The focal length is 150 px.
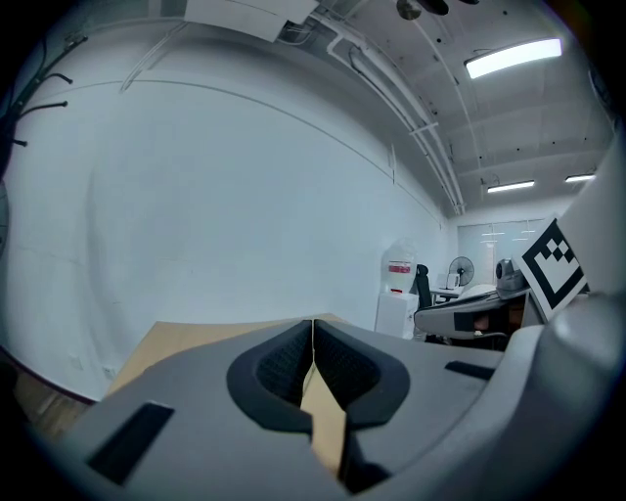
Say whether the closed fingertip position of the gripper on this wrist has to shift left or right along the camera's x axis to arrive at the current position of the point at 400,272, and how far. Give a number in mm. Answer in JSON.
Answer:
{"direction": "right", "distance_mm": 908}

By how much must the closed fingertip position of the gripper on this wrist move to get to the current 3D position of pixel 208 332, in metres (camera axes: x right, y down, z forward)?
(-0.514, 0.346, 0.450)

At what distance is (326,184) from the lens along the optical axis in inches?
47.13

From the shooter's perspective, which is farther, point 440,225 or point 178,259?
point 440,225

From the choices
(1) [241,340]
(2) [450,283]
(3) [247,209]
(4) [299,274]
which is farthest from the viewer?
(2) [450,283]

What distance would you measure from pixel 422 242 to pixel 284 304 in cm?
275.8

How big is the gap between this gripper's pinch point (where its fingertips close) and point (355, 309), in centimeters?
139.4

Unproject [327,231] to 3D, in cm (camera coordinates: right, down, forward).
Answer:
(9.6, -13.7, 116.9)

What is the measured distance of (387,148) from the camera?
1.943m

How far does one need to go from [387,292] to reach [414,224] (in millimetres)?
1457

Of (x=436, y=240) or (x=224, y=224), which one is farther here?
(x=436, y=240)

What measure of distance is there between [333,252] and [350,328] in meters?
1.110

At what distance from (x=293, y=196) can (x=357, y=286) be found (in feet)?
3.217

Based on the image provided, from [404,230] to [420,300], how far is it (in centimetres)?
114.4

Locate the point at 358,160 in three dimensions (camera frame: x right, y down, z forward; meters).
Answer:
(0.486, -0.987, 1.489)

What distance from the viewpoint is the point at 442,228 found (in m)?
3.676

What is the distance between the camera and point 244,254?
80.7 centimetres

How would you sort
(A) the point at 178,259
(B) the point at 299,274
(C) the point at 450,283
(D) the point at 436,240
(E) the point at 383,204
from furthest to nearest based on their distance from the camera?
1. (D) the point at 436,240
2. (C) the point at 450,283
3. (E) the point at 383,204
4. (B) the point at 299,274
5. (A) the point at 178,259

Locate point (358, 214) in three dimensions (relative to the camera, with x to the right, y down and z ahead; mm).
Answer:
(427, -334, 1408)

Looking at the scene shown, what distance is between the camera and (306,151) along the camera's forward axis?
3.629 ft

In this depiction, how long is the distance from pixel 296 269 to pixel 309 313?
1.143 ft

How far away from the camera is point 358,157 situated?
1498mm

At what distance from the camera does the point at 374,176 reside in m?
1.639

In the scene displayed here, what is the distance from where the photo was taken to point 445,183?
2743mm

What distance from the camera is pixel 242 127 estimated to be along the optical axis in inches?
32.08

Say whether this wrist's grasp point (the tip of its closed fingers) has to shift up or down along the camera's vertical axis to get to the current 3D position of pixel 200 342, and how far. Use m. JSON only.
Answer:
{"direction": "down", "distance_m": 0.339}

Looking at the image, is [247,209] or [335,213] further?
[335,213]
